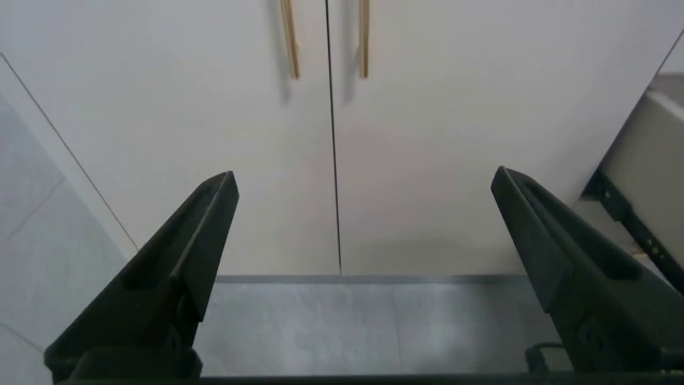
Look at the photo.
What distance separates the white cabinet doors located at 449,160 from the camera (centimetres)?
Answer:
Approximately 46.3cm.
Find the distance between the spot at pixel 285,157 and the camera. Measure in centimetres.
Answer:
It's 45.7cm away.
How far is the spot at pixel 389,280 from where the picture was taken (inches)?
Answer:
Its depth is about 28.9in.
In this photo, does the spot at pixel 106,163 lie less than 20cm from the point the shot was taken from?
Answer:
No.
